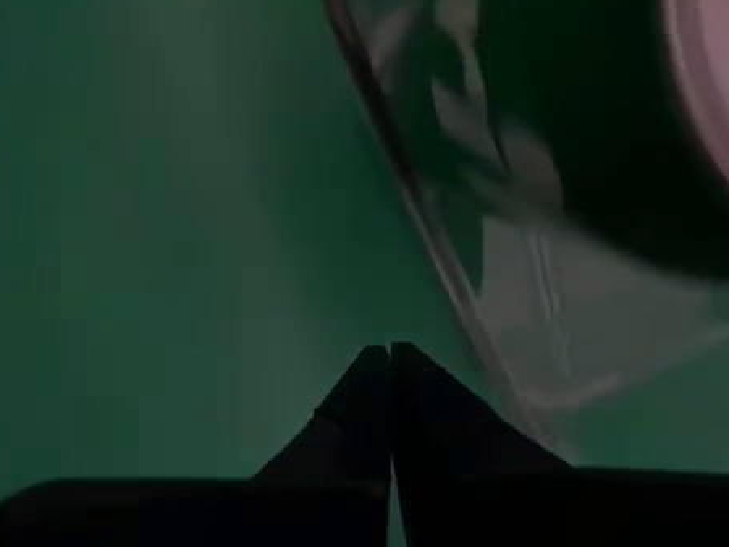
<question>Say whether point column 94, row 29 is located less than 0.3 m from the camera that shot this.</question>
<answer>yep</answer>
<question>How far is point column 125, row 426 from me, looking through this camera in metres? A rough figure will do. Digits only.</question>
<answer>0.18</answer>
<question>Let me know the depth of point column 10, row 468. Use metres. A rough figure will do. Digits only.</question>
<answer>0.17</answer>
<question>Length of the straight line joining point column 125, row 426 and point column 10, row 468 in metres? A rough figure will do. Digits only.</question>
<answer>0.04</answer>
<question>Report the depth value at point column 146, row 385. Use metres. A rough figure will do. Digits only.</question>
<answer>0.17</answer>
